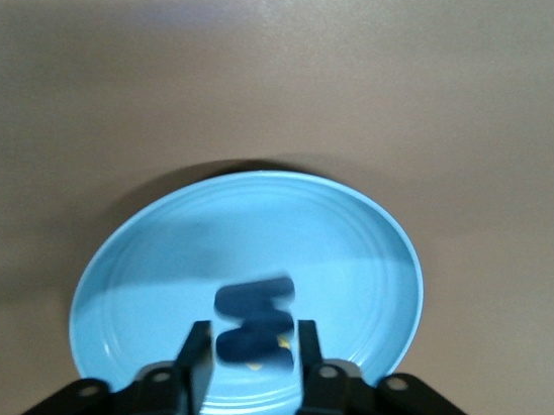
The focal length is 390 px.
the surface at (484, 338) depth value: 297mm
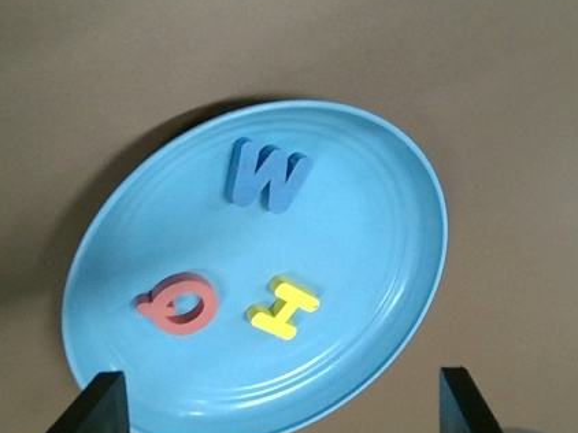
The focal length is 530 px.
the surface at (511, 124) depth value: 305mm
